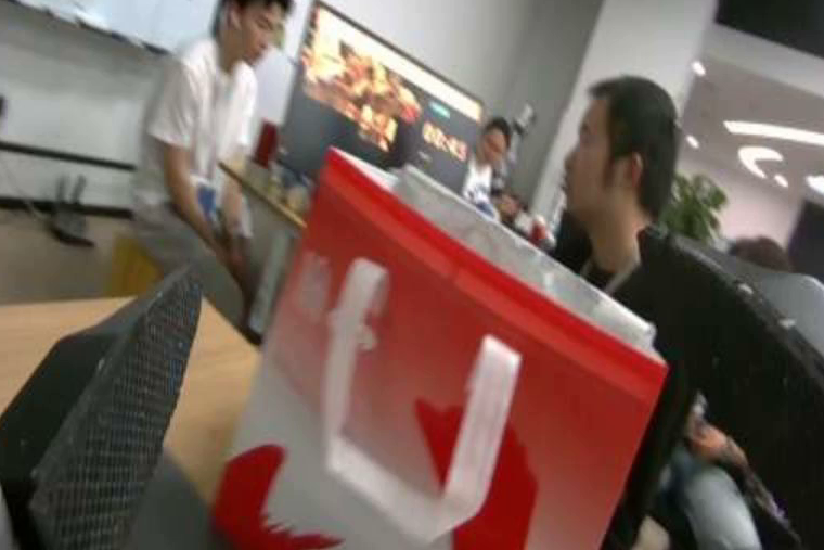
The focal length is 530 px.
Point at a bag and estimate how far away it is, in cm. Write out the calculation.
Location: (442, 427)
Opposite edges: (263, 359), (623, 480)
Span in pixels = sqrt((623 - 263)**2 + (480 - 359)**2) = 380 px
True span ~ 29.2 cm
Distance = focal length * true span / span in pixels = 530 * 29.2 / 380 = 40.7 cm
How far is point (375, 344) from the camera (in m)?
0.402
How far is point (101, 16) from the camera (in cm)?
233.1
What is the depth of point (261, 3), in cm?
175.7
